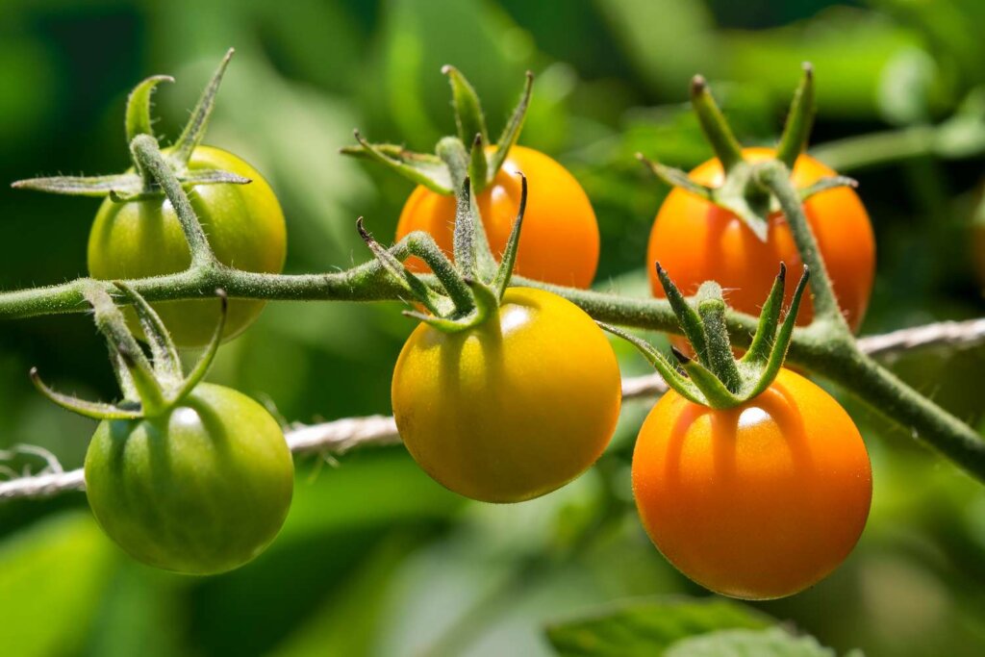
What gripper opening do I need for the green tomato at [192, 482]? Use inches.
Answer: About 0.9 inches.
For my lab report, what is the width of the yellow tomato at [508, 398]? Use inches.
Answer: About 1.0 inches.
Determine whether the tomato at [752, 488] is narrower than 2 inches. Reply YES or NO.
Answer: YES.
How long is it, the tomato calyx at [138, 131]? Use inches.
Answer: About 1.2 inches.
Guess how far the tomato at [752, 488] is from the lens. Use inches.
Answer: About 7.7 inches.
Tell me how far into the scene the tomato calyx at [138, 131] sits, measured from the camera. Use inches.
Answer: About 8.5 inches.
